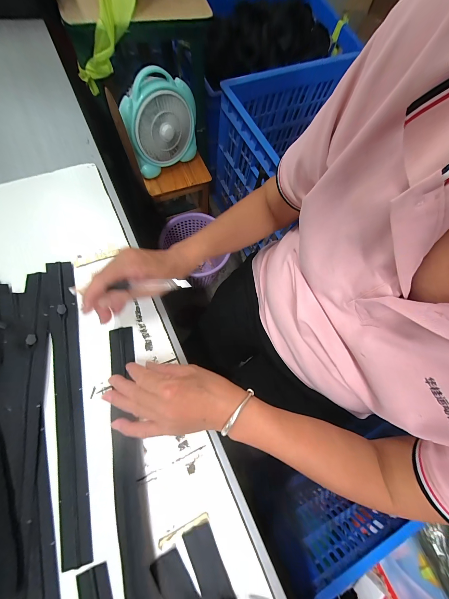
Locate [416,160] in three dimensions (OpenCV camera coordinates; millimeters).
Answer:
(129, -94, 156)

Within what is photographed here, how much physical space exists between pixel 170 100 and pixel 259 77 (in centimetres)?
31.7

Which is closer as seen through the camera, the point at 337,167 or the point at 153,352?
the point at 337,167

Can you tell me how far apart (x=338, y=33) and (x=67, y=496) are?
1866 mm

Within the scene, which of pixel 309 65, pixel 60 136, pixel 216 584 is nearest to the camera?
pixel 216 584

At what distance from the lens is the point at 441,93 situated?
13.7 centimetres

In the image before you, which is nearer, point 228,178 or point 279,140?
point 228,178

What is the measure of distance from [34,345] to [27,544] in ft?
0.68

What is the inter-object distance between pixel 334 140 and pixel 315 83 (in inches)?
38.49

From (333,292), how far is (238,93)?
33.09 inches

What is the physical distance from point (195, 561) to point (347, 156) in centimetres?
44.6

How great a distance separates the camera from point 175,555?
255 millimetres

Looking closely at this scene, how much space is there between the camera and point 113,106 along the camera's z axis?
1.637 feet

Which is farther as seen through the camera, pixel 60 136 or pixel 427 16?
pixel 60 136

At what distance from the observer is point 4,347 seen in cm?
28.6

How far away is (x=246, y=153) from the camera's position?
0.77m

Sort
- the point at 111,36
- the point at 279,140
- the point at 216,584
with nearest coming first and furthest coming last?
the point at 216,584
the point at 111,36
the point at 279,140

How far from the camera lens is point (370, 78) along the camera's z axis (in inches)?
6.91

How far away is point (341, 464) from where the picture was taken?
269mm

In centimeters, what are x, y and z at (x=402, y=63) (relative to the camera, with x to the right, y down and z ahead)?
(12.1, -16.1, 15.8)

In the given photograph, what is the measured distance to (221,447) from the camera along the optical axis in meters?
0.30

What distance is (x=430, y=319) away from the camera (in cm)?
17.6

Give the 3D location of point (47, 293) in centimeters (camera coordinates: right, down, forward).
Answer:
(-24.4, -0.8, 31.9)
